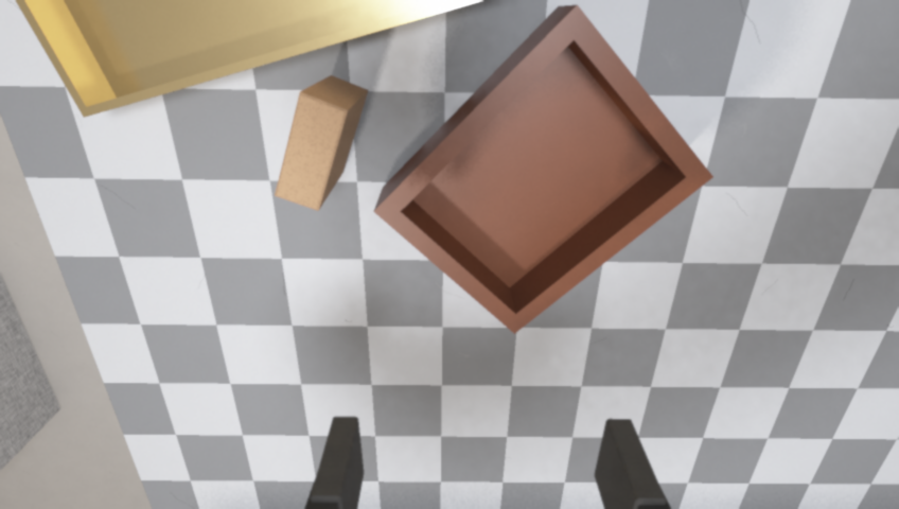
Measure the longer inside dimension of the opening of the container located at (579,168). 4 inches
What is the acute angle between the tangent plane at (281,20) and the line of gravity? 90°
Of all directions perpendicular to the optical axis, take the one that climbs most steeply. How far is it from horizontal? 26°
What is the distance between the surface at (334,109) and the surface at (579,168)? 4 inches
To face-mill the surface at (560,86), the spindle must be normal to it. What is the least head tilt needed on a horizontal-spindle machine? 90°
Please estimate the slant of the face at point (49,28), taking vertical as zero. 0°
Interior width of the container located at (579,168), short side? 3 inches
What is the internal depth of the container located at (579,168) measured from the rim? 1 inch
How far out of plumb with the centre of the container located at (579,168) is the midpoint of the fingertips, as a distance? 2 inches
